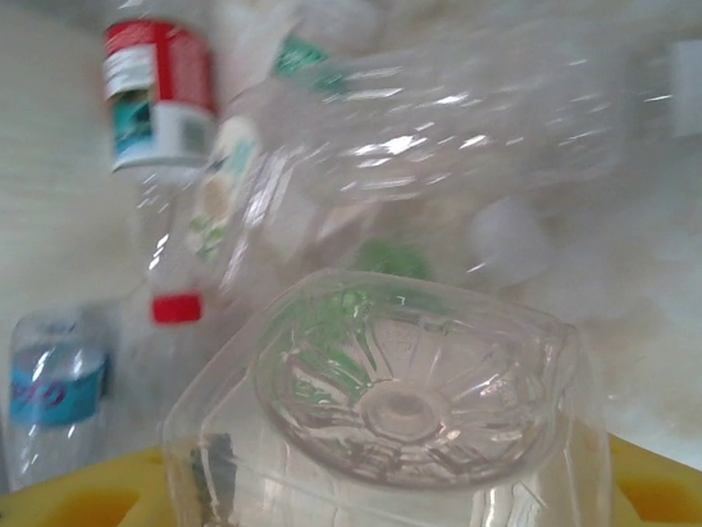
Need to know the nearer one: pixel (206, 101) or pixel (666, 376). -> pixel (666, 376)
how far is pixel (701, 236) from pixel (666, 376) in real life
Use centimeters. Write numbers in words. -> five centimetres
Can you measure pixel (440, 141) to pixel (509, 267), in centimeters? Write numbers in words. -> seven centimetres
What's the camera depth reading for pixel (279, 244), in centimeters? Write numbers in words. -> twenty-eight centimetres
